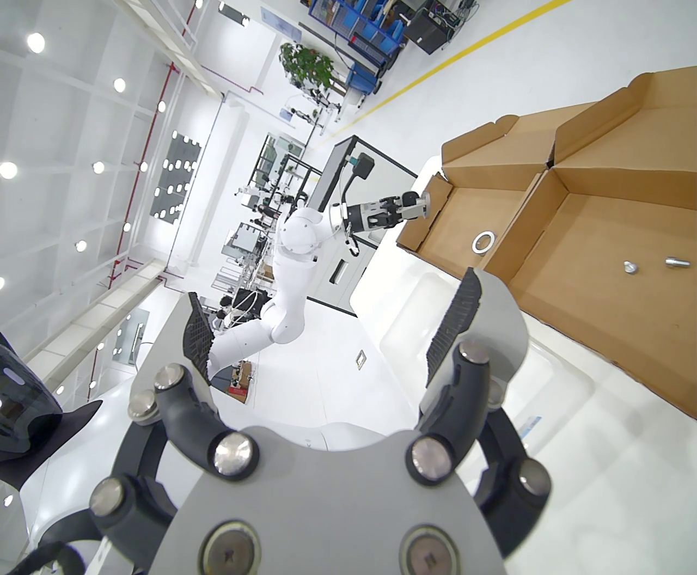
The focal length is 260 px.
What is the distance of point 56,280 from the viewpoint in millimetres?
3908

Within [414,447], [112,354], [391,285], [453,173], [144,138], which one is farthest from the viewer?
[112,354]

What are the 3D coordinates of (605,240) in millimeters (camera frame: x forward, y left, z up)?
(333, -383, 55)

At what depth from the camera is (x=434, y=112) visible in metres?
2.609

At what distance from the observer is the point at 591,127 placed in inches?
14.39

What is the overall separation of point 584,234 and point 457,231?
276 mm

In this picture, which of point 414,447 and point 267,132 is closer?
point 414,447

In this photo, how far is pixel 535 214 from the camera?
413 millimetres

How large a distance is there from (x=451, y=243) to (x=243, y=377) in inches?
198.88

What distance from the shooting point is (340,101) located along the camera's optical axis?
206.40 inches

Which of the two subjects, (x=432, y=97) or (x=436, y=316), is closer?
(x=436, y=316)

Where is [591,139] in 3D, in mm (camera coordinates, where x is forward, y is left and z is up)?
(369, -409, 221)

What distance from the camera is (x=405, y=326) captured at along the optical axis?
55.6cm

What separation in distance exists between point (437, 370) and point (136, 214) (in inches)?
265.28

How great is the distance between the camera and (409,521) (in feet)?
0.152

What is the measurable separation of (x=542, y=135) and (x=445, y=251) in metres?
0.299

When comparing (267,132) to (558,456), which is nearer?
(558,456)

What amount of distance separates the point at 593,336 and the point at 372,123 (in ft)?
16.541

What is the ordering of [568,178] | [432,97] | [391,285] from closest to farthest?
[568,178] → [391,285] → [432,97]

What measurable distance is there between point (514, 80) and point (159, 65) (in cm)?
554.7

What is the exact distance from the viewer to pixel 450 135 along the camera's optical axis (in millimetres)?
2194

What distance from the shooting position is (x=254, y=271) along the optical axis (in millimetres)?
4130

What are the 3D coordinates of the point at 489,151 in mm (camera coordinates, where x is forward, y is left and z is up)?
(580, -363, 297)
